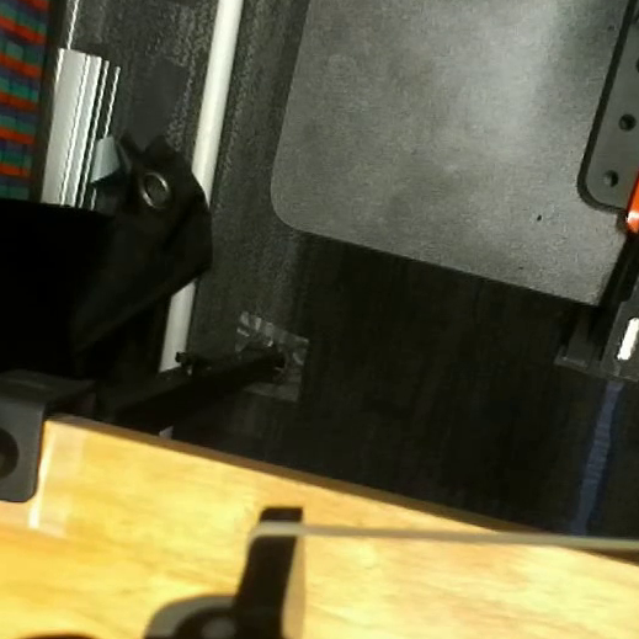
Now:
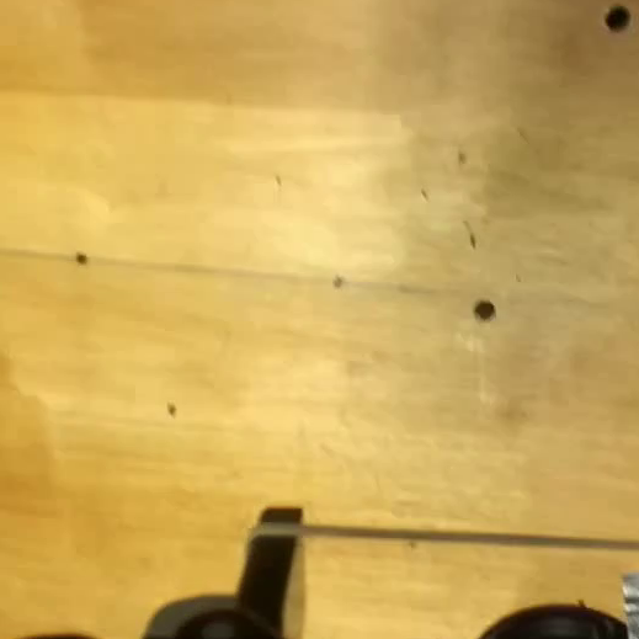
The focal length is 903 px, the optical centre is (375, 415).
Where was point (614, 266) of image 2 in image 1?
out of view
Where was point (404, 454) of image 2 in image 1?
out of view
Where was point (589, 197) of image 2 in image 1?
out of view
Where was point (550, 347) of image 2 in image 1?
out of view
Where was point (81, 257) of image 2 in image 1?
out of view
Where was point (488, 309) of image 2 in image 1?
out of view
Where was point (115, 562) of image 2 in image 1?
out of view
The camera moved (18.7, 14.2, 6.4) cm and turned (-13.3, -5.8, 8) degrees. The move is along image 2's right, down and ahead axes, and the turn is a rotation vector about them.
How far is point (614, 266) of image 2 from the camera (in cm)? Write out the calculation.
Match in image 1: out of view, so can't triangulate
Depth ≈ 40.0 cm
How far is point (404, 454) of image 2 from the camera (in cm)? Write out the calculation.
Match in image 1: out of view, so can't triangulate
Depth ≈ 45.5 cm
